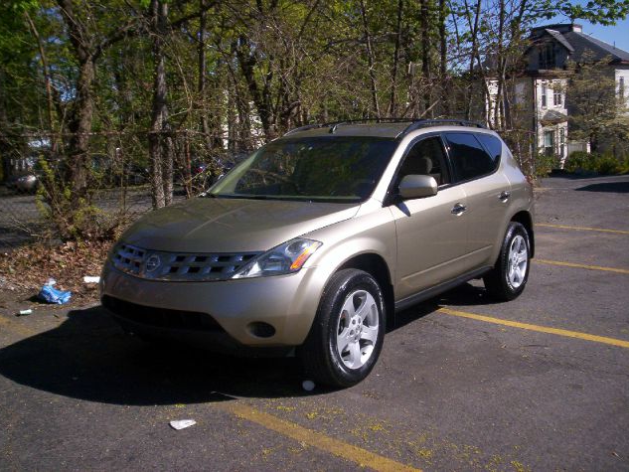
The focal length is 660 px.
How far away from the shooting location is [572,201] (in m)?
17.6

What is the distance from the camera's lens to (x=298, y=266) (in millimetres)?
4078

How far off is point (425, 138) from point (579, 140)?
3446 centimetres

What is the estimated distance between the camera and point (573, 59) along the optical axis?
41012 millimetres

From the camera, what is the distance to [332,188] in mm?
5082

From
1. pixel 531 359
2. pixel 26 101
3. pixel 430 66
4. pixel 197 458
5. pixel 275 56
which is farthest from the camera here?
pixel 430 66

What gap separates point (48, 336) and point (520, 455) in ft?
13.0

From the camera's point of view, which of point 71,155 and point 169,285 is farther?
point 71,155

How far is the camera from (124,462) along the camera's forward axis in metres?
3.42

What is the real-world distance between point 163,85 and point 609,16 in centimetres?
1675

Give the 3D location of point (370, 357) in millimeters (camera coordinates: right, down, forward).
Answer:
(390, 850, 4606)

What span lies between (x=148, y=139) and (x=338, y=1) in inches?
215

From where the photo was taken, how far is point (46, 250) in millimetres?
7919

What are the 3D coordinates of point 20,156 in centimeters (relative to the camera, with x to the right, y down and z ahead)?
(-346, -93, 772)

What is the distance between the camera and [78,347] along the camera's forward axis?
531 cm

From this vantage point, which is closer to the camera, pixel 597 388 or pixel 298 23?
pixel 597 388

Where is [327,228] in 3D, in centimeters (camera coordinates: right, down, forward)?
(9, -5, 438)

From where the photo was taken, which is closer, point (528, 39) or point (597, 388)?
point (597, 388)

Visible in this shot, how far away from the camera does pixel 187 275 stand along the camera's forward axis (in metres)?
4.10

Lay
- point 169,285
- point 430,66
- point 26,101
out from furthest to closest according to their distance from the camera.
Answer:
point 430,66 > point 26,101 > point 169,285

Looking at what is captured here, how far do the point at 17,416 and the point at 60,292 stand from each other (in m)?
2.89

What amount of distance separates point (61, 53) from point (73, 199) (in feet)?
7.07

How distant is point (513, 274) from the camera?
6.77 m
